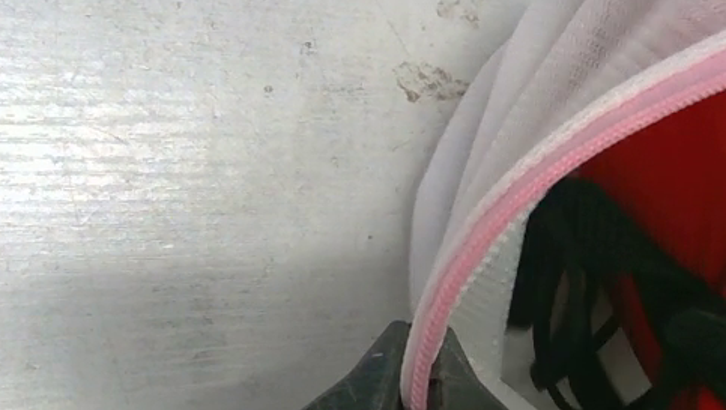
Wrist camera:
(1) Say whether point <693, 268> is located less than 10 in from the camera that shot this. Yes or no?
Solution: yes
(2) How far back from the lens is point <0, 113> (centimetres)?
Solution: About 14.6 cm from the camera.
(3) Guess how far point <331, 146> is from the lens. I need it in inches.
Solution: Maybe 6.7 in.
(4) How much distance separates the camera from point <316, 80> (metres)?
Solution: Point <316, 80> sits about 0.171 m away.
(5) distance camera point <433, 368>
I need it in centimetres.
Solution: 10.8 cm, roughly.
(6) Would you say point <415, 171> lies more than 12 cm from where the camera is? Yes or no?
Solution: yes
